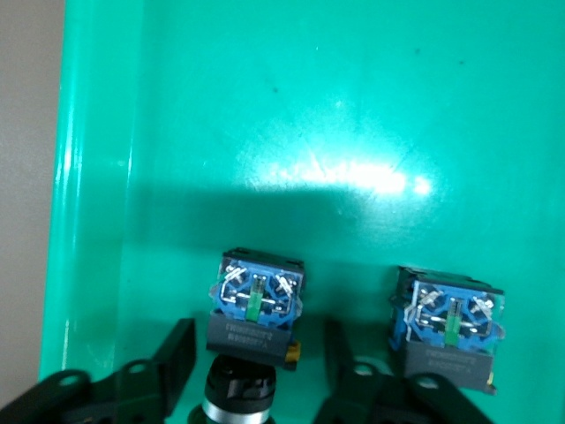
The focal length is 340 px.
Input: The point at column 231, row 142 closer than the point at column 472, row 382? (Y/N)
Output: N
Input: The point at column 155, row 148 closer than the point at column 91, row 39? (Y/N)
Output: N
Input: Where along the depth axis is the point at column 327, row 30, counting from the camera? Use a full sentence.
Output: The camera is separated from the point at column 327, row 30 by 15.6 centimeters.
Input: Estimate how far from the lens the point at column 403, row 272 is. Use a full sentence.
Output: The distance from the camera to the point at column 403, row 272 comes out to 15.1 centimeters.
Input: What's the distance from my viewpoint to the point at column 472, row 270? Use a full sentence.
Output: From the viewpoint of this photo, the point at column 472, row 270 is 15.6 centimeters away.
Input: From the point at column 91, row 39, how far is the point at column 231, row 142? Use a full sentence.
Output: The distance from the point at column 91, row 39 to the point at column 231, row 142 is 7.0 centimeters.
Input: In three-dimensional space, how far apart are the point at column 472, row 270 and the point at column 155, row 148? Use a full sentence.
Output: The distance of the point at column 472, row 270 from the point at column 155, row 148 is about 15.9 centimeters.
Input: Not the pixel distance, the real one: how far is the point at column 472, row 382 from the point at column 327, row 30? Use a full sentence.
Output: The estimated distance from the point at column 327, row 30 to the point at column 472, row 382 is 16.0 centimeters.
